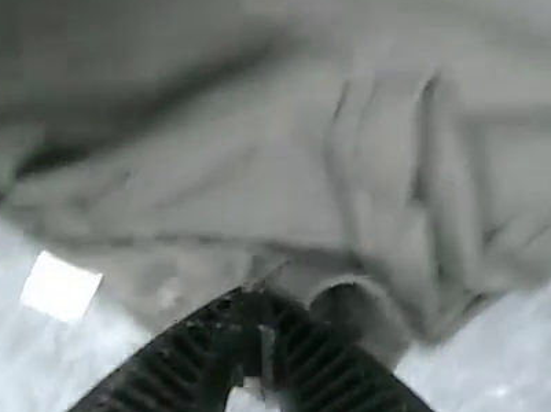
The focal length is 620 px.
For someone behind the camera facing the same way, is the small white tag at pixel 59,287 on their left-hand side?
yes
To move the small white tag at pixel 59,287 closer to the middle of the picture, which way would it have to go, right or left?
right
